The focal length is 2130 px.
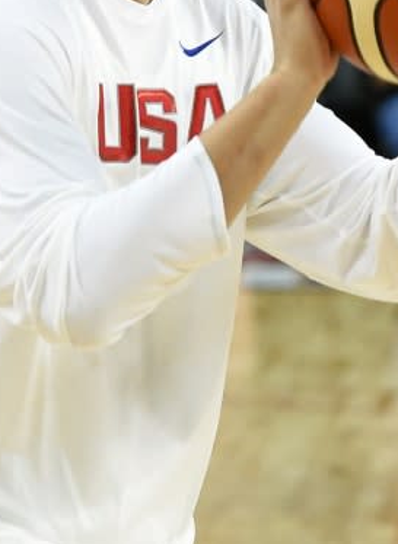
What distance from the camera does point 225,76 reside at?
2948 mm

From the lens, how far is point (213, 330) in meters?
2.91

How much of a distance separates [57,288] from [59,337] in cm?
7

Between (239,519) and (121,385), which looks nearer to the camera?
(121,385)

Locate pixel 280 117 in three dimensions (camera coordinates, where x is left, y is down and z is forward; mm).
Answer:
(-90, -170, 2344)

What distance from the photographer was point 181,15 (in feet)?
9.69

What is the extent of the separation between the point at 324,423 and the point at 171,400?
439 cm

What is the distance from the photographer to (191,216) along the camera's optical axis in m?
2.31

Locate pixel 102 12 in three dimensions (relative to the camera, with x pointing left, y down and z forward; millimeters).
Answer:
(128, -344, 2814)

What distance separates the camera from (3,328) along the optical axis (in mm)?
2713

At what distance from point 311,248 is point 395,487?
3.55 meters

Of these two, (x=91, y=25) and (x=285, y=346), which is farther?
(x=285, y=346)

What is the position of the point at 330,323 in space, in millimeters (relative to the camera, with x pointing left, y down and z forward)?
(-545, 212, 8876)

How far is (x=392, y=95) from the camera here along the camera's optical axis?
1014 centimetres

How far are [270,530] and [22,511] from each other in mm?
3335

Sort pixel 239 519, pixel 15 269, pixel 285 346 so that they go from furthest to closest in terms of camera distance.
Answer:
pixel 285 346 → pixel 239 519 → pixel 15 269

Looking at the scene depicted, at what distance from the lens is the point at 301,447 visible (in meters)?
6.96

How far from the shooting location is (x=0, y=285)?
8.05 ft

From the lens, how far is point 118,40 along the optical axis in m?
2.82

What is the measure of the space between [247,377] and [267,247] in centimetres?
477

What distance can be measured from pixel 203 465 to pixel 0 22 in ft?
2.30

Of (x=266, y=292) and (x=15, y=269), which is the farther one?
(x=266, y=292)

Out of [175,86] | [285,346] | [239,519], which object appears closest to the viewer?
[175,86]
